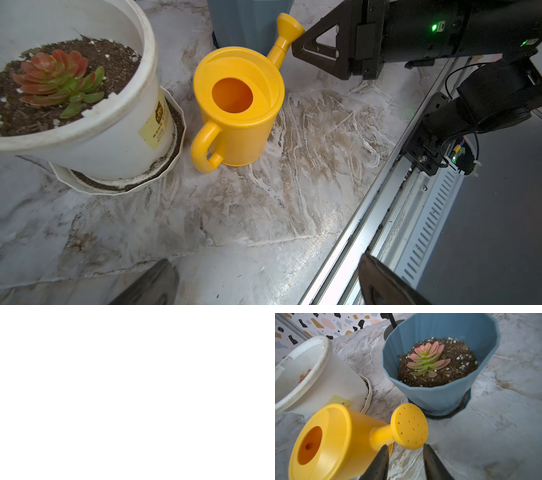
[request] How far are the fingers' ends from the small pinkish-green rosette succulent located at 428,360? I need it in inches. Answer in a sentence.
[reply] Measured from the fingertips, the small pinkish-green rosette succulent located at 428,360 is 4.6 inches away.
